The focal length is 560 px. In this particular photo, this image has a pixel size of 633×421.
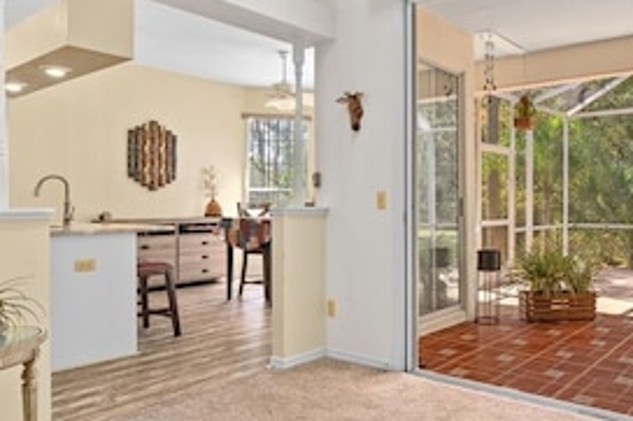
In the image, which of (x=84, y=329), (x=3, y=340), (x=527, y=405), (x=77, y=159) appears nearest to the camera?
(x=3, y=340)

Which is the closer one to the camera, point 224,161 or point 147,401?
point 147,401

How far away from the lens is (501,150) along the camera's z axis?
625 centimetres

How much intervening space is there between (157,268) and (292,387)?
85.9 inches

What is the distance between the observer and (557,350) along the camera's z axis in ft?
13.1

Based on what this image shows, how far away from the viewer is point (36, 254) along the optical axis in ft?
10.2

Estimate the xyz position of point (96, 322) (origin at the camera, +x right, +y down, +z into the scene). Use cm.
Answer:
(-140, 76, 455)

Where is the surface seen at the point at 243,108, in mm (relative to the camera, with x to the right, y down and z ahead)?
(-968, -1619, 9474)

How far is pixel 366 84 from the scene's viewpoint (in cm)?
389

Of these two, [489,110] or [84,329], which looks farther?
[489,110]

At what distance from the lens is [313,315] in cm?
416

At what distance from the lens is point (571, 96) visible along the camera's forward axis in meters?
7.25

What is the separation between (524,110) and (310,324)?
333cm

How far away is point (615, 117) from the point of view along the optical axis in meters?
7.16

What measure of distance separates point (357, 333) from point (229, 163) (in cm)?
578

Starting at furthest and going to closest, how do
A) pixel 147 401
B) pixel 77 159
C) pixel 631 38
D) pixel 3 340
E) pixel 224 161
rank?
pixel 224 161, pixel 77 159, pixel 631 38, pixel 147 401, pixel 3 340

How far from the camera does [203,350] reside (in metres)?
4.72

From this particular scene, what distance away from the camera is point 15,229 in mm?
3065

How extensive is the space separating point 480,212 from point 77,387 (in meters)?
3.74

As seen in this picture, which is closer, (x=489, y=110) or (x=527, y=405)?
(x=527, y=405)

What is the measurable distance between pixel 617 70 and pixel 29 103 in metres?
6.59

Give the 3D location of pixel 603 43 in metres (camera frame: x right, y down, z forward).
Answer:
(3.21, -1.90, 5.64)

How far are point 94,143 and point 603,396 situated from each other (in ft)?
22.4
